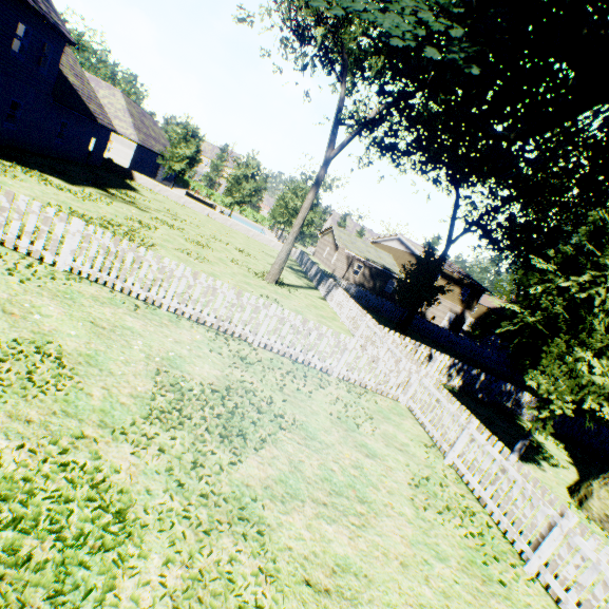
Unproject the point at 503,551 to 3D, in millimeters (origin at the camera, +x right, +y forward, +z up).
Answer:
(3483, 5995, -4311)

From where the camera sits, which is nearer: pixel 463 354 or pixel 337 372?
pixel 337 372

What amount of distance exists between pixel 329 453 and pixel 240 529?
2582mm

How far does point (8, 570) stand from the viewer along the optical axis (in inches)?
107

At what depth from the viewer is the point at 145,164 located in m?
41.2

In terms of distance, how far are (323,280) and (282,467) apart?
61.7 feet

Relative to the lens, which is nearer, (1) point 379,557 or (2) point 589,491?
(1) point 379,557

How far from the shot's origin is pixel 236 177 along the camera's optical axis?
119 feet

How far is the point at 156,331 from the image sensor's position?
738 centimetres

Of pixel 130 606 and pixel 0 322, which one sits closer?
pixel 130 606

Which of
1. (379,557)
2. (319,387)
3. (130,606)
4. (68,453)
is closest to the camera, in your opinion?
(130,606)

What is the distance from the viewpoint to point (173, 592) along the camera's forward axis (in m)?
3.10

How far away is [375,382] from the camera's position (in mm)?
11211

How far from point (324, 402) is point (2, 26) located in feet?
72.5

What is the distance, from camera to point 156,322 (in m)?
7.79

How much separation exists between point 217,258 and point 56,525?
1547 centimetres

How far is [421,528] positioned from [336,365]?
480 centimetres

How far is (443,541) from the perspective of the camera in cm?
552

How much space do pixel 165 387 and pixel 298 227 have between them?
43.3 ft

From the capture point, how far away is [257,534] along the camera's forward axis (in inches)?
159

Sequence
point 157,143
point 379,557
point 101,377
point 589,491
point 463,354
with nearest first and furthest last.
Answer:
1. point 379,557
2. point 101,377
3. point 589,491
4. point 463,354
5. point 157,143

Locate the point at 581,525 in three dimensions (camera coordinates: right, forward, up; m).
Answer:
(4.40, 5.46, -3.51)

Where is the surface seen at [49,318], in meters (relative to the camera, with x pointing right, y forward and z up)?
(-4.55, 6.00, -0.24)
